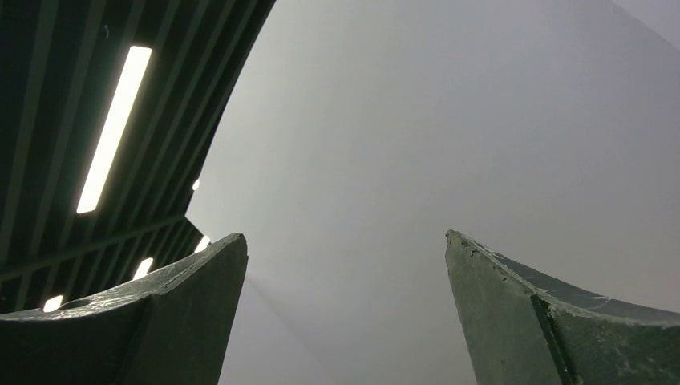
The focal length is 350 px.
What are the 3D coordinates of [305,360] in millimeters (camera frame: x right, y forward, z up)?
(-134, 1143, -538)

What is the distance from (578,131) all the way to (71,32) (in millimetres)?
1876

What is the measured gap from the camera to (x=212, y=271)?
11.0 centimetres

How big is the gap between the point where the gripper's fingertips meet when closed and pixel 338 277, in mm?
886

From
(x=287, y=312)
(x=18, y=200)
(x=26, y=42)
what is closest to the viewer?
(x=287, y=312)

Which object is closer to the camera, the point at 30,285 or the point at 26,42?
the point at 26,42

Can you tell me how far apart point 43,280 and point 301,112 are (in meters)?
2.543

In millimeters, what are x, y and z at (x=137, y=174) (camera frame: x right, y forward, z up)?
(-1358, 2245, 148)

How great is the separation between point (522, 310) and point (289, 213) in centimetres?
96.1

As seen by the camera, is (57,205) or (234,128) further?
(57,205)

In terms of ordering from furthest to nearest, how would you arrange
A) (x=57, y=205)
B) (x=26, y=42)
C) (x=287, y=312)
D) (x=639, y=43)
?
1. (x=57, y=205)
2. (x=26, y=42)
3. (x=287, y=312)
4. (x=639, y=43)

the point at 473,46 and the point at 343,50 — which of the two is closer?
the point at 473,46

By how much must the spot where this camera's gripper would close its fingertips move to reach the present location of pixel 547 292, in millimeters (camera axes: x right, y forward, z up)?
(50, -66, 4)

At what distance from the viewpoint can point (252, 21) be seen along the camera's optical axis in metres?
2.088

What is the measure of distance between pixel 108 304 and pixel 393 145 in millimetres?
770

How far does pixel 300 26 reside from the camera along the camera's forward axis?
83.3cm

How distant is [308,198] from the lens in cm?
97.0

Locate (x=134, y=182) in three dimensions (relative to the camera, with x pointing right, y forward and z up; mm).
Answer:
(-1392, 2267, 97)

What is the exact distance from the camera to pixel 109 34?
159.6 cm

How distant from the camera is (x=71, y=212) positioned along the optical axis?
2043 mm

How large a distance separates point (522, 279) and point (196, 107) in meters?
2.412

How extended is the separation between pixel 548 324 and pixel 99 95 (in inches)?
85.49

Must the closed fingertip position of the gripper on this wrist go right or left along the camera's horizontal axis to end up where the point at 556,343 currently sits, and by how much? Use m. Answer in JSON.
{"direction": "right", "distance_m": 0.044}

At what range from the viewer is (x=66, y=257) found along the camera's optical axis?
7.334 feet

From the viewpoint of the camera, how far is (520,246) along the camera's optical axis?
753 mm

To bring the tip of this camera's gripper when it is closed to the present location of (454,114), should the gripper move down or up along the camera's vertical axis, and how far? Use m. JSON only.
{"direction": "up", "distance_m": 0.201}

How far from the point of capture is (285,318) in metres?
1.166
